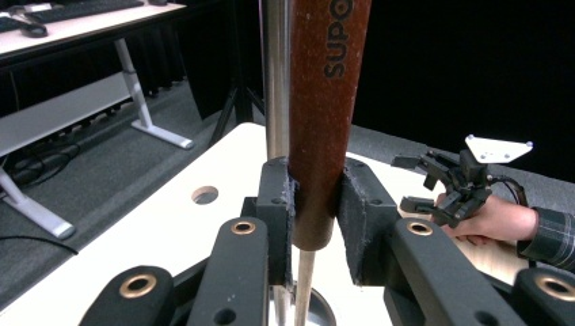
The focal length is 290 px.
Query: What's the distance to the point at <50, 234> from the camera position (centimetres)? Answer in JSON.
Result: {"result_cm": 130.3}
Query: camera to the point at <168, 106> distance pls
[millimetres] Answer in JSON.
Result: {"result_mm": 2224}
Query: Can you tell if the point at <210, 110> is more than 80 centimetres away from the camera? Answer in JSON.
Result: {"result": true}
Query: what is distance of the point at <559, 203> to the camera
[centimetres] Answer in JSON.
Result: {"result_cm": 127.4}
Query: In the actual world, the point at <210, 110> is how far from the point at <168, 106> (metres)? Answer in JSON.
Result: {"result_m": 0.647}
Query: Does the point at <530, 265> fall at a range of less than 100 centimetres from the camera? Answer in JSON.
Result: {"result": true}
